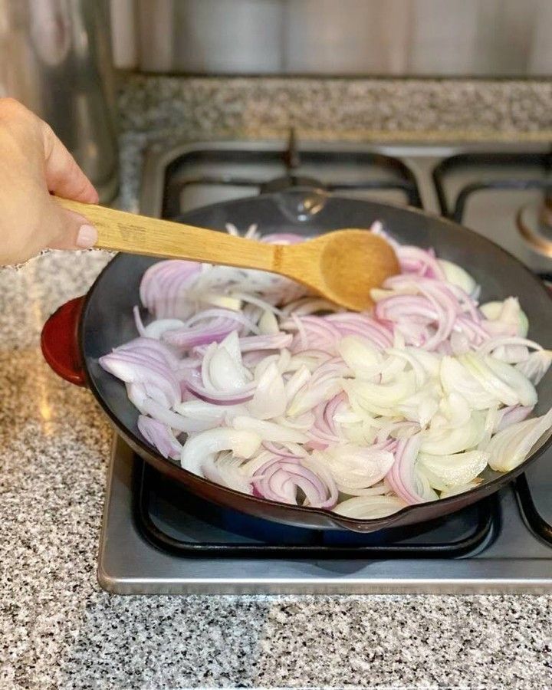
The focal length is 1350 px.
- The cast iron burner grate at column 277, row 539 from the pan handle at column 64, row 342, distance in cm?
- 19.5cm
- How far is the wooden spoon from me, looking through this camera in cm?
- 99.1cm
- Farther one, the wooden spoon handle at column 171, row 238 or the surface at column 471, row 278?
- the surface at column 471, row 278
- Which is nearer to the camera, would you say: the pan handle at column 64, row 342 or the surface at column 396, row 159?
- the pan handle at column 64, row 342
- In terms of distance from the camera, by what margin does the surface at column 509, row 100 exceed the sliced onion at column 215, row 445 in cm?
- 44.9cm
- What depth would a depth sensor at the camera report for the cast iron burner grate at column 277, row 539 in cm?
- 85.8cm
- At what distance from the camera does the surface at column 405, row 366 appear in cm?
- 94.4cm
